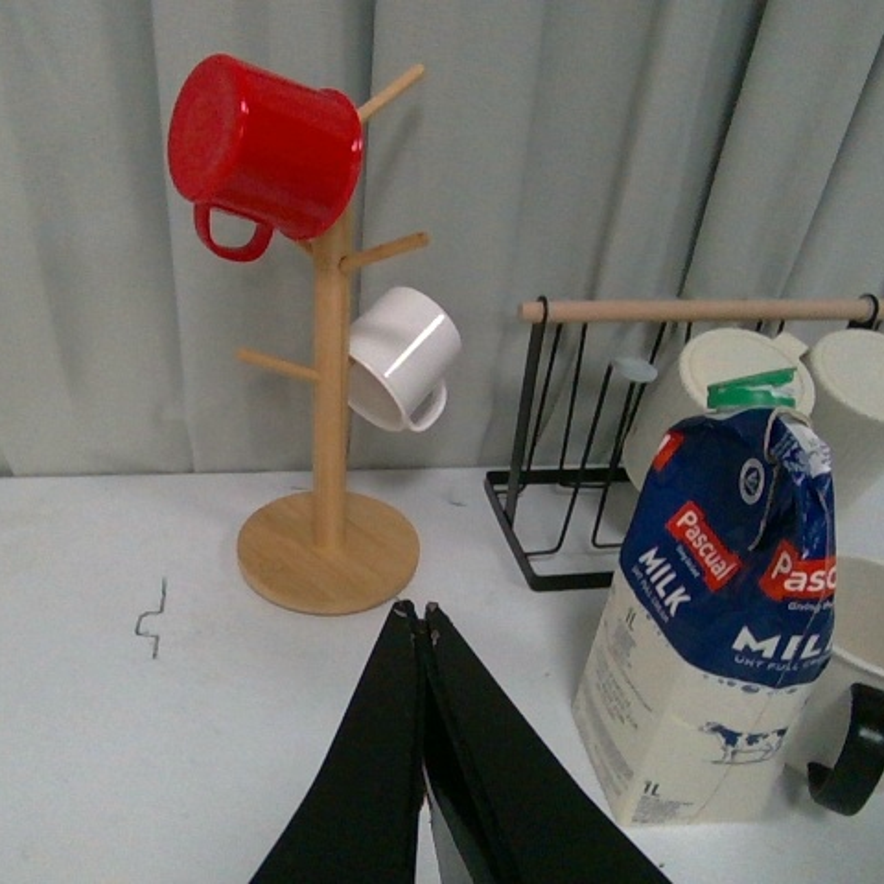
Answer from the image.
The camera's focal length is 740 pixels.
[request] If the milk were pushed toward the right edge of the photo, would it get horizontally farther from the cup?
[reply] no
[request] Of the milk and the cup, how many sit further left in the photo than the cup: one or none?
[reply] one
